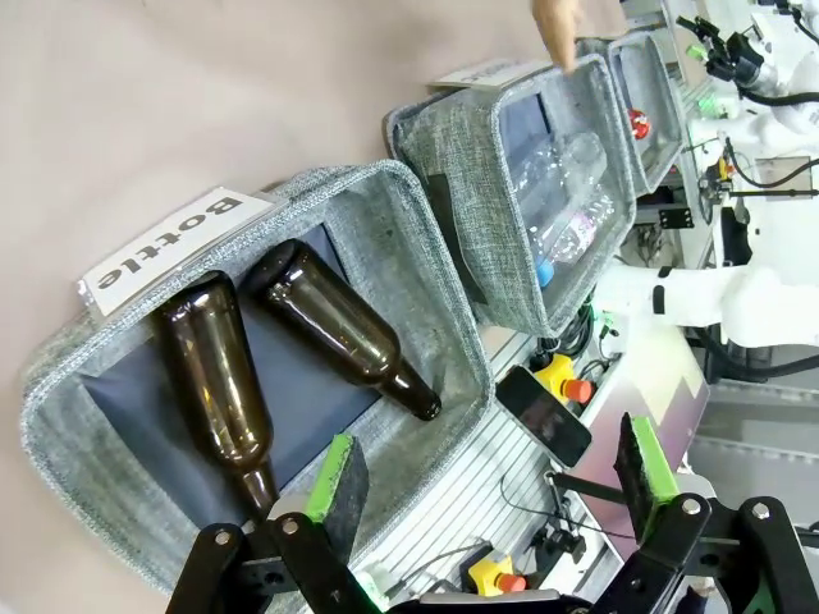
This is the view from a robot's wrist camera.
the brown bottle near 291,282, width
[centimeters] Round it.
~5 centimeters
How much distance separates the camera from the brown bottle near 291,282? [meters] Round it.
~0.29 meters
